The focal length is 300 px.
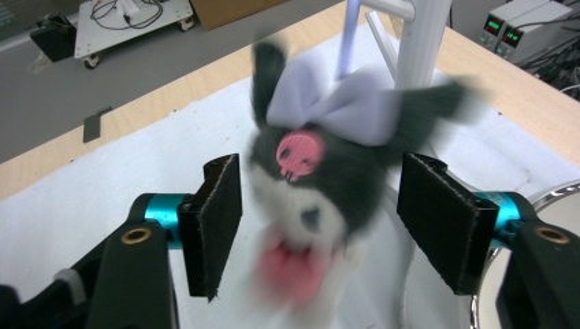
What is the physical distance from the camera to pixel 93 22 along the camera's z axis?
1.718 meters

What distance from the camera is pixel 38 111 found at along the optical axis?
147.3 cm

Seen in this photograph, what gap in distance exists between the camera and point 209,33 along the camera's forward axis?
1.605 metres

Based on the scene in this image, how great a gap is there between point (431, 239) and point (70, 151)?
40.9cm

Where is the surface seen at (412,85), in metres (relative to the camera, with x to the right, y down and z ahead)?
(0.066, -0.042, 0.160)

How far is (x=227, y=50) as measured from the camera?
4.917 ft

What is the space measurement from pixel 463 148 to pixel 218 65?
311mm

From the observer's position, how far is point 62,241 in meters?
0.266

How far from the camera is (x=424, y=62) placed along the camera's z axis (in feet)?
0.496

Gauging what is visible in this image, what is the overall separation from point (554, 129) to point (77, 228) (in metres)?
0.414

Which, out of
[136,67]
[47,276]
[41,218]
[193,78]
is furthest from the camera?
[136,67]

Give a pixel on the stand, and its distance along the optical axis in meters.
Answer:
[416,41], 0.145 meters

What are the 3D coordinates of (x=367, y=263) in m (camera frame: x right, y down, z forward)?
(0.054, 0.070, 0.207)

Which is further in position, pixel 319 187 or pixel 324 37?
pixel 324 37

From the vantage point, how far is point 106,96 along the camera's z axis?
144.8 centimetres

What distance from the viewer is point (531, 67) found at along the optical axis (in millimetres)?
1095

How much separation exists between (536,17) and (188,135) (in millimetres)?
1295

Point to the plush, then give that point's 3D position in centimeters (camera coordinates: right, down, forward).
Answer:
(328, 170), at (1.8, 0.3, 13.8)

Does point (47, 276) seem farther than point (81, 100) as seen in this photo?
No
